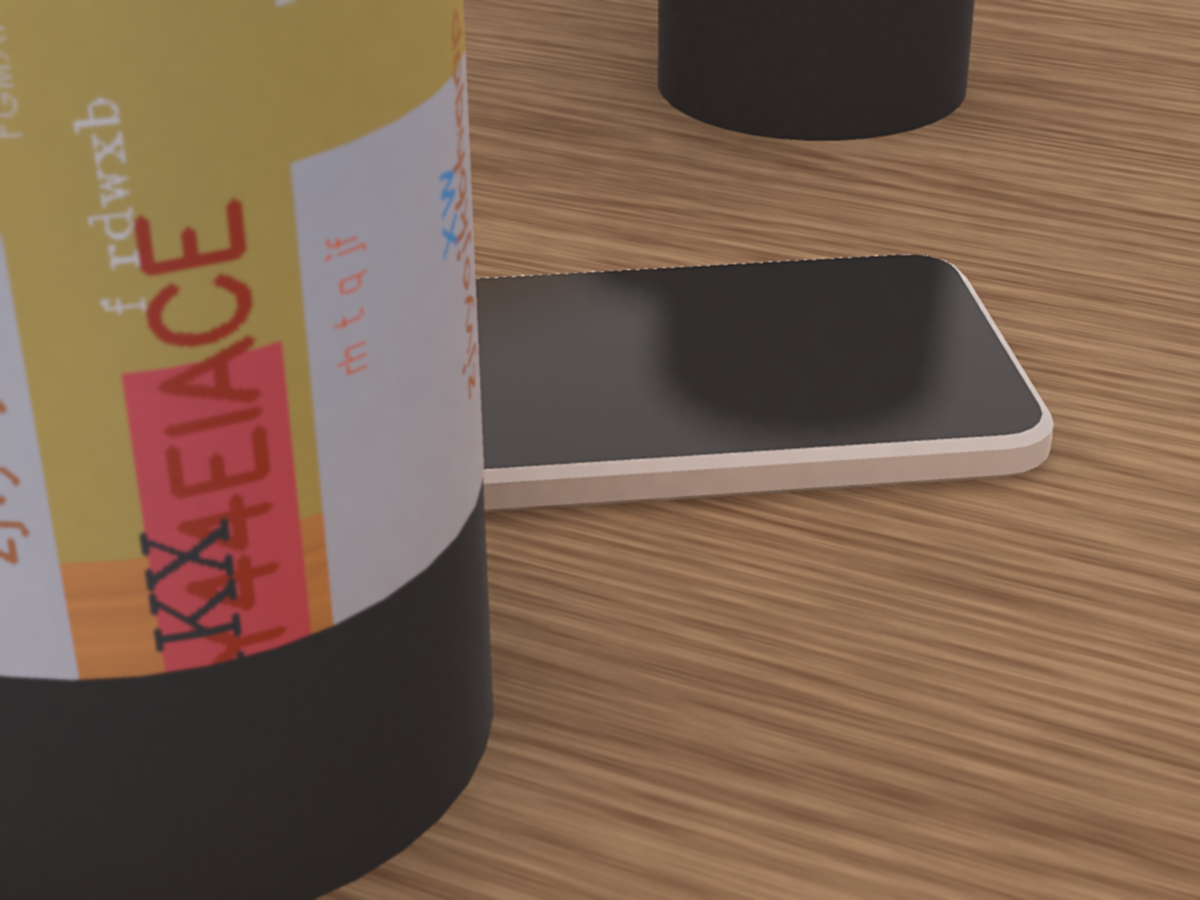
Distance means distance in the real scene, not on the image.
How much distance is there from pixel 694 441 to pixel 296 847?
0.371 feet

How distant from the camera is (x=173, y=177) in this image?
0.657ft

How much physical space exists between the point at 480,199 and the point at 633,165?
0.126 ft

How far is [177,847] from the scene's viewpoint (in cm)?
24.2

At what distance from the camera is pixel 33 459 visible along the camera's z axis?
0.698 feet

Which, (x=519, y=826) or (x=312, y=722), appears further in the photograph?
(x=519, y=826)

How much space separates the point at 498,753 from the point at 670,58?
24.7 cm

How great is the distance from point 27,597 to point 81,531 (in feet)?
0.037

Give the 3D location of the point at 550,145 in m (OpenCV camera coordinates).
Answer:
(-0.011, -0.071, 0.467)

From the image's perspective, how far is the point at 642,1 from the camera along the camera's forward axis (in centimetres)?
55.6

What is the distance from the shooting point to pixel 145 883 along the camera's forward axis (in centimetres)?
24.4

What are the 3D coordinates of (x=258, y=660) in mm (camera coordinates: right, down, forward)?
(-39, 24, 232)

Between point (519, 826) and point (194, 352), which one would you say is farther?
point (519, 826)

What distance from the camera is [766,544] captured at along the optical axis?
322 millimetres

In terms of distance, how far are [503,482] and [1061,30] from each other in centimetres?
27.3

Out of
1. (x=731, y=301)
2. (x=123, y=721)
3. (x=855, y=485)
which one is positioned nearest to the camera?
(x=123, y=721)

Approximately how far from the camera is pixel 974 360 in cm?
35.8

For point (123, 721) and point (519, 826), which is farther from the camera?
point (519, 826)

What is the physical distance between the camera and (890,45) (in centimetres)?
45.9

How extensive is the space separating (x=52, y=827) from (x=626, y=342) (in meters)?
0.157

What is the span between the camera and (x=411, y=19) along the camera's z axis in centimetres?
21.4

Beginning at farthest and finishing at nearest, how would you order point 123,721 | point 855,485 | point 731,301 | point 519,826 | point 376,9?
point 731,301 → point 855,485 → point 519,826 → point 123,721 → point 376,9

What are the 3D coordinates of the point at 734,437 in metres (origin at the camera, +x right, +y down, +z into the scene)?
(0.022, -0.002, 0.335)
